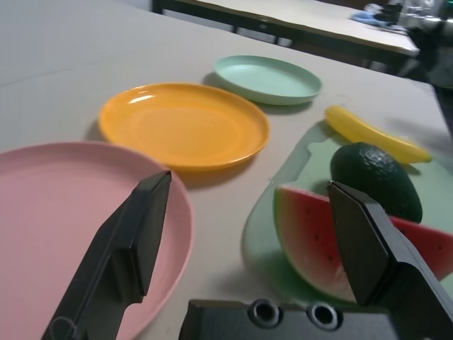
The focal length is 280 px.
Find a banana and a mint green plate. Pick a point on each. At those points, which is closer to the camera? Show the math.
Banana: at (342, 120), depth: about 38.7 cm
Mint green plate: at (267, 81), depth: about 51.2 cm
Comparison: 38.7 < 51.2
Closer: banana
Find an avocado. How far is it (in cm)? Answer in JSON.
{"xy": [361, 166], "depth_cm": 25.6}
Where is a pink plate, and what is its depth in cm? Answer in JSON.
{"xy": [61, 188], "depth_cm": 24.2}
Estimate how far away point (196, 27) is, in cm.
74.0
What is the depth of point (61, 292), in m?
0.181
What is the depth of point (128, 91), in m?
0.367
